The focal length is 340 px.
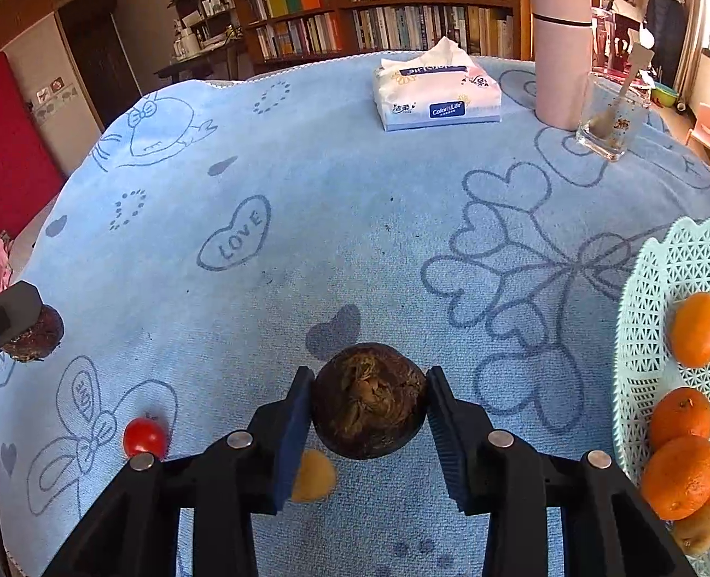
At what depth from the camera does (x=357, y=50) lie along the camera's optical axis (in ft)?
4.28

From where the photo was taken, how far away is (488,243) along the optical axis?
0.21m

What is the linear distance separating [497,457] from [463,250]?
6.17 inches

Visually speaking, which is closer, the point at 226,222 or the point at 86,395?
the point at 86,395

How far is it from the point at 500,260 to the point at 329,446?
0.503ft

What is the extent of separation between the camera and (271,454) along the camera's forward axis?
74 millimetres

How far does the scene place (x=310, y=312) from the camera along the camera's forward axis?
20.2 cm

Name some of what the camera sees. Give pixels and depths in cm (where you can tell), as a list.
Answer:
- pink flask [562,54]: 22.1 cm
- round dark brown fruit [369,407]: 10.2 cm
- small brownish-green fruit [699,526]
- spoon [606,124]: 23.6 cm
- tissue pack [437,95]: 28.3 cm
- small yellow fruit [313,474]: 12.8 cm

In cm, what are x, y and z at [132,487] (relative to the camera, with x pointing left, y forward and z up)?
(5.1, 5.4, -4.5)

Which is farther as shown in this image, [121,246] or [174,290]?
[121,246]

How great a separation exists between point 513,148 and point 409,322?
20.3 cm

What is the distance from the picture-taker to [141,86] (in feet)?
9.92

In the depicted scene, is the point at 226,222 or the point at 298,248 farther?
the point at 226,222

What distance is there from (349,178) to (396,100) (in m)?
0.10

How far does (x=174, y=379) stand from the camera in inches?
7.40

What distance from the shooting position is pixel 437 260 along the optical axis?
207mm

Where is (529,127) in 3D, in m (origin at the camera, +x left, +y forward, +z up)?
(-0.181, 0.288, 0.169)

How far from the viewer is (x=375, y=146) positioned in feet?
0.97
